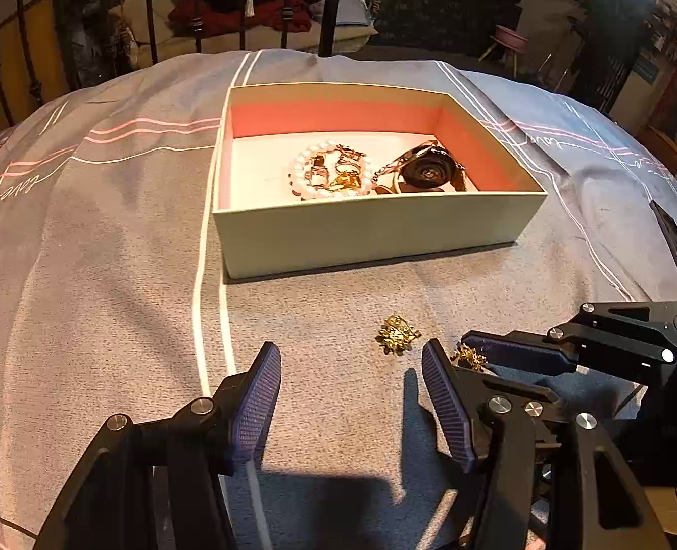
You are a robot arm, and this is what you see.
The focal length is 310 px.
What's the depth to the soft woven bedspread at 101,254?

14.8 cm

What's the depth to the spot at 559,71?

178.5 cm

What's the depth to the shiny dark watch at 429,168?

20.2 cm

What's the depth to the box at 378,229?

15.3 cm

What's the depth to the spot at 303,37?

99.0 cm

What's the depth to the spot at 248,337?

13.9 cm

